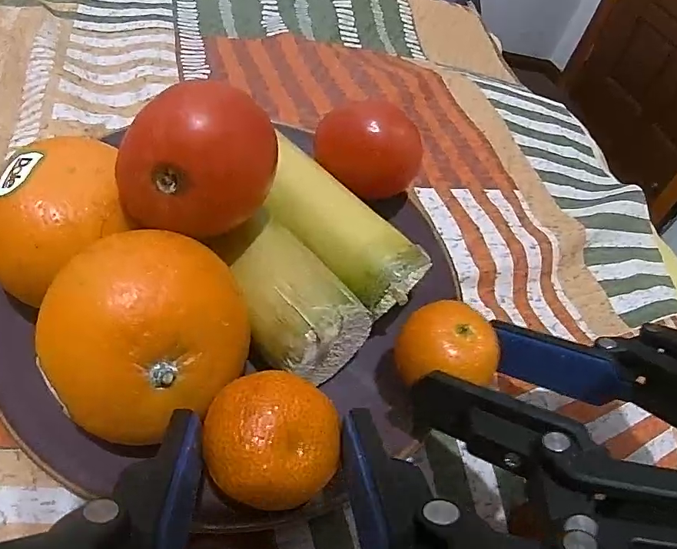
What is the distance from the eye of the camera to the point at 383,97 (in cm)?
28.2

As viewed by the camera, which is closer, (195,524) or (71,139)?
(195,524)

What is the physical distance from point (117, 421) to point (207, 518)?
3.8cm

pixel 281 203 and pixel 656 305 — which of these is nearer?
pixel 281 203

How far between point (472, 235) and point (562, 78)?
216.1cm

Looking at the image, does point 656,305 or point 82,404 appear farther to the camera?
point 656,305

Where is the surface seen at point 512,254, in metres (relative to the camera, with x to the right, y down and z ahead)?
(0.089, -0.011, 0.228)

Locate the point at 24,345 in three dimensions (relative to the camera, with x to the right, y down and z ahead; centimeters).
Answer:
(-10.8, 2.4, 13.6)

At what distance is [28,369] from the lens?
0.431ft

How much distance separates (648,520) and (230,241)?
0.146 m

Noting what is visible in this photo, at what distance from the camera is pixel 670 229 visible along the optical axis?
3.536 feet

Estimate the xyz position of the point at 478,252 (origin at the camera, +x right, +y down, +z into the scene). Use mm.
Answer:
(68, -11, 223)

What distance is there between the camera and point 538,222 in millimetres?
258

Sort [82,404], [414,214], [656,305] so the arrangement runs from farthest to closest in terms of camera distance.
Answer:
1. [656,305]
2. [414,214]
3. [82,404]

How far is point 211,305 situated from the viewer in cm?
12.0

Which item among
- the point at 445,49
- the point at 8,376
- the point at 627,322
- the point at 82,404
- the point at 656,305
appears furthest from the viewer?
the point at 445,49

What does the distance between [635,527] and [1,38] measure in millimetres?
379

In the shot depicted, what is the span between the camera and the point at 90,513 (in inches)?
2.62

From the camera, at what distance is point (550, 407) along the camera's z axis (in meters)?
0.180

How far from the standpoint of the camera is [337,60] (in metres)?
0.310

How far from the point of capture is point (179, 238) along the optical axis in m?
0.126

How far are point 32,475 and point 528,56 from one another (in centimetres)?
229.9

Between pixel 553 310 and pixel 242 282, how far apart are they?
16.7cm
